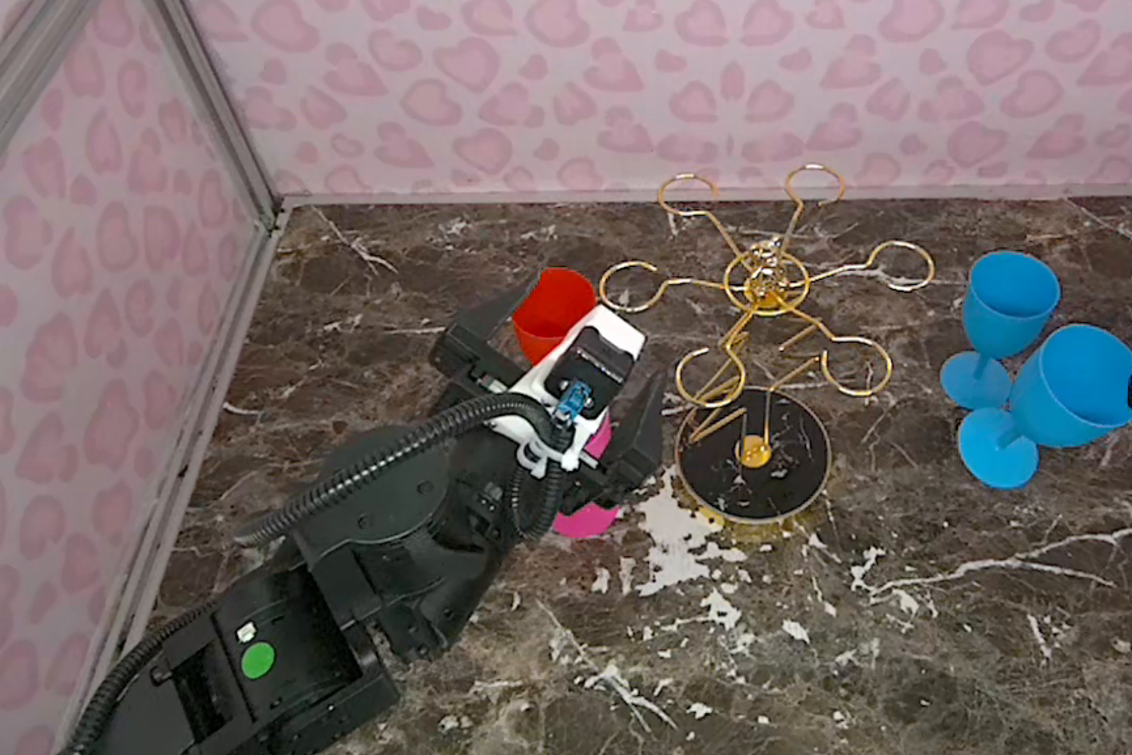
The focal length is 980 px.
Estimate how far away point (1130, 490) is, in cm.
97.1
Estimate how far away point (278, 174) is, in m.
1.25
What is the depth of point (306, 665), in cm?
43.7
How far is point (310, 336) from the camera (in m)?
1.11
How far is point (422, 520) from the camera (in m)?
0.40
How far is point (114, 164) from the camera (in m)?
0.97
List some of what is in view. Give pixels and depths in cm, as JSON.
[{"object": "pink plastic wine glass", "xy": [590, 521], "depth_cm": 95.1}, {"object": "gold wire glass rack", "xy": [747, 450], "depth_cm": 96.7}]
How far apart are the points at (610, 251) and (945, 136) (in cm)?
43.5
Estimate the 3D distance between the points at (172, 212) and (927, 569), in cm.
88.0
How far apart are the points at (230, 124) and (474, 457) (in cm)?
81.6
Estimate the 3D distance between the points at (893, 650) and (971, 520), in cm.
15.5
